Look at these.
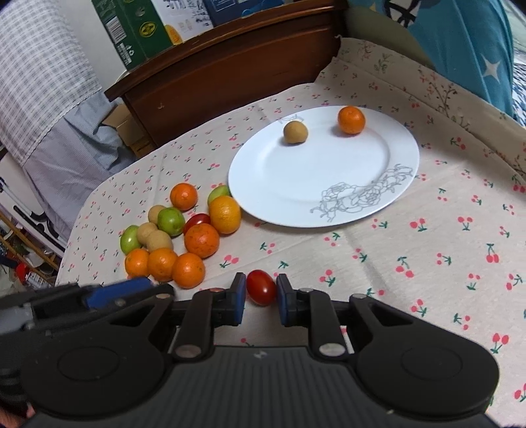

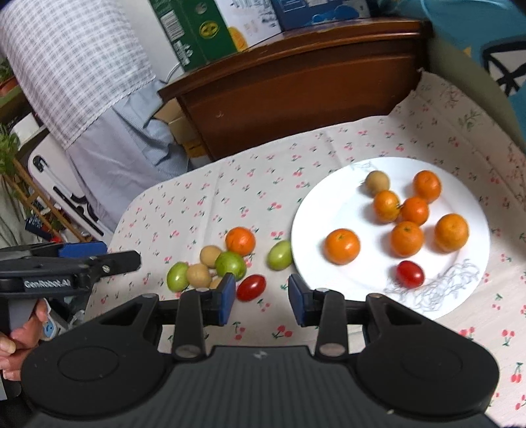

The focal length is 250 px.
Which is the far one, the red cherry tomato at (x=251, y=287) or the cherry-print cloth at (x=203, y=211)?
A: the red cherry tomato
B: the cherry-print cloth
B
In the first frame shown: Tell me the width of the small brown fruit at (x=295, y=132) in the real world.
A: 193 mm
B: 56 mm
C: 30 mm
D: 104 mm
C
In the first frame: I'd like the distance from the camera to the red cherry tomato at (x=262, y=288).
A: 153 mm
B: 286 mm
A
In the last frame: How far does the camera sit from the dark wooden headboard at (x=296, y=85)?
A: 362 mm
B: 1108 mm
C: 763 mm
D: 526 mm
A
